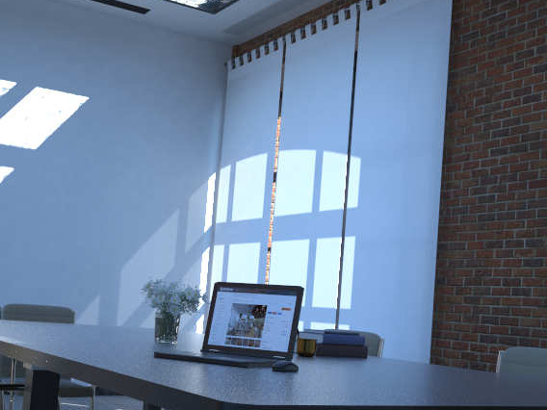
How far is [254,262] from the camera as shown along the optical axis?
8.69 meters

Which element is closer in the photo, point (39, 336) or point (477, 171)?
point (39, 336)

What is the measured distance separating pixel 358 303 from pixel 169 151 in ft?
11.0

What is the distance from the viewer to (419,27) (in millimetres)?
6845

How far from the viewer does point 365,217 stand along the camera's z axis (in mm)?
7133

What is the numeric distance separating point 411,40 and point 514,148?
151 cm

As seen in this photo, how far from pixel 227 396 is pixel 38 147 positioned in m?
7.41

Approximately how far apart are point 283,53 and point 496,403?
23.8 feet

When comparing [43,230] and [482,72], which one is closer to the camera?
[482,72]

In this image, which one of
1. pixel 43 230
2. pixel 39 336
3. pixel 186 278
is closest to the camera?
pixel 39 336

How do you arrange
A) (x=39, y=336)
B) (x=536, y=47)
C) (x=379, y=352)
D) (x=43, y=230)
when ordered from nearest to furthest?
(x=39, y=336) → (x=379, y=352) → (x=536, y=47) → (x=43, y=230)

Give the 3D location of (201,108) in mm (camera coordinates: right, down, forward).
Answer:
(-800, -1082, 9712)

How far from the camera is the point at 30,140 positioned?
8724mm

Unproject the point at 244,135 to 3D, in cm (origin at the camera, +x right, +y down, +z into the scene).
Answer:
(-31, -75, 925)

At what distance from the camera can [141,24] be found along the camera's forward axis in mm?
9416

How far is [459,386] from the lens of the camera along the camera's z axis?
2.53 metres

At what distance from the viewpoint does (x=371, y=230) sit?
23.1 feet

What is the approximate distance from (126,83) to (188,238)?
179 centimetres

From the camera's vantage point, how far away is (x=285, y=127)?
27.9ft

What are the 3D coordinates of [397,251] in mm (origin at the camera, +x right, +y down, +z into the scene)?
(980, 370, 6704)

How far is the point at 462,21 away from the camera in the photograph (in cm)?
651

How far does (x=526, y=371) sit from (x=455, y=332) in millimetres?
2627

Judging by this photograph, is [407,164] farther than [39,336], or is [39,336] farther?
[407,164]
